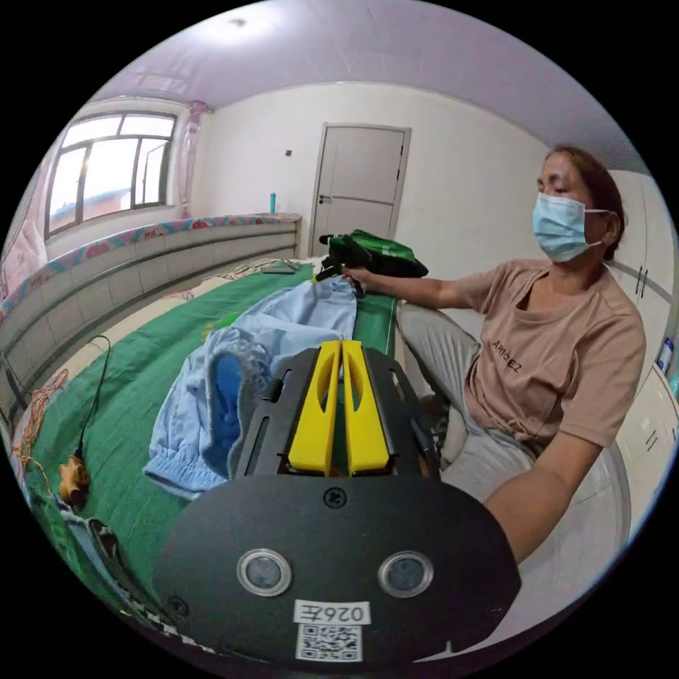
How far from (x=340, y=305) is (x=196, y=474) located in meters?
0.700

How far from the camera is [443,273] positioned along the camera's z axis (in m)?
2.499

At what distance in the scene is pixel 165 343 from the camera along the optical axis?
0.465 metres

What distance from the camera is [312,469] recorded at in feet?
0.200

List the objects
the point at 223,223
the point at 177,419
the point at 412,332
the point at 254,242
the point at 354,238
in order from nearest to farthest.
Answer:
the point at 177,419, the point at 412,332, the point at 354,238, the point at 223,223, the point at 254,242

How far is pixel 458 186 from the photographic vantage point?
1825mm

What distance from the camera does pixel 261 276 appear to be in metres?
1.014

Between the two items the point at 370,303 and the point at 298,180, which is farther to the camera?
the point at 298,180

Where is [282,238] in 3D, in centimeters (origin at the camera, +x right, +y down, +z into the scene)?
(-82.5, -147.6, 243.9)

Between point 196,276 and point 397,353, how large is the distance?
167.6cm

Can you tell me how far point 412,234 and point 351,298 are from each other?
2.186 metres

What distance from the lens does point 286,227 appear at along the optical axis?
7.989 feet

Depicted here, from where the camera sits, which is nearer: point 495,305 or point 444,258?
point 495,305

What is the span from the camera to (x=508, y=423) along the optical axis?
0.366 meters

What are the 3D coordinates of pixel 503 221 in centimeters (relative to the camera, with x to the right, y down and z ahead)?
(217.9, -167.9, 185.6)

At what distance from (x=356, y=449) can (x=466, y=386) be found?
1.983 feet

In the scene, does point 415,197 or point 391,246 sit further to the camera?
point 415,197

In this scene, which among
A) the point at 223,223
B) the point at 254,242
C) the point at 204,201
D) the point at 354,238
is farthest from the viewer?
the point at 204,201

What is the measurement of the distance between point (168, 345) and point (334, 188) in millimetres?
2851

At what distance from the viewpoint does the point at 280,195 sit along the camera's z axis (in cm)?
242.2

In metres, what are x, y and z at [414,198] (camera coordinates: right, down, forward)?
(0.933, -1.919, 2.090)

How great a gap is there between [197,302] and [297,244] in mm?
2545

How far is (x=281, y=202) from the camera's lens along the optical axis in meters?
2.488
